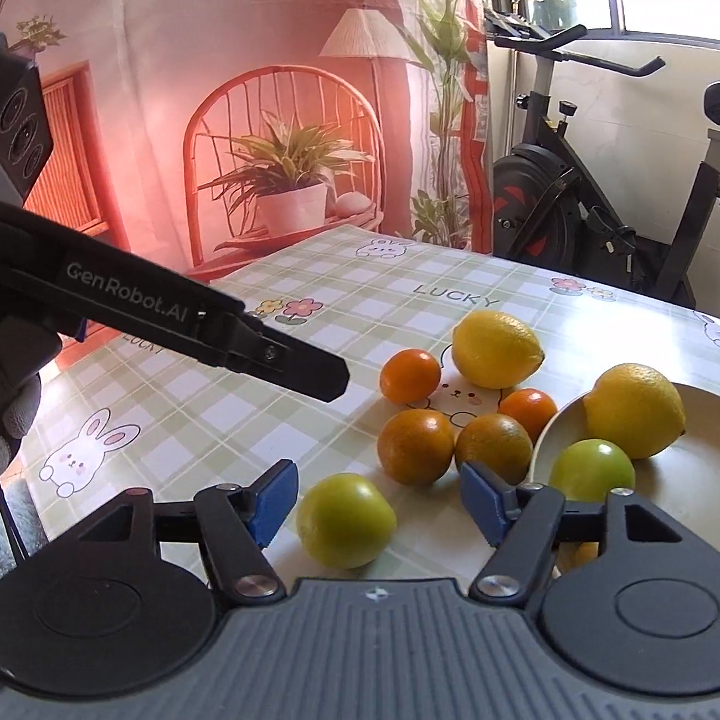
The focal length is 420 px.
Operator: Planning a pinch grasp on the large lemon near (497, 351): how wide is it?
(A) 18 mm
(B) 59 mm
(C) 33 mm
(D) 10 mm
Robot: (B)
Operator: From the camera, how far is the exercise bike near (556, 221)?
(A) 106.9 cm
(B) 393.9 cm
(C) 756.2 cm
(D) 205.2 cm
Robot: (A)
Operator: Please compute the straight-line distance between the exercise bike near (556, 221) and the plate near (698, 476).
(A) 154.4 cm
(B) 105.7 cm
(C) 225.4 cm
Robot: (B)
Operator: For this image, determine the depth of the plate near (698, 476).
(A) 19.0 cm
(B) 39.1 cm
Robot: (A)
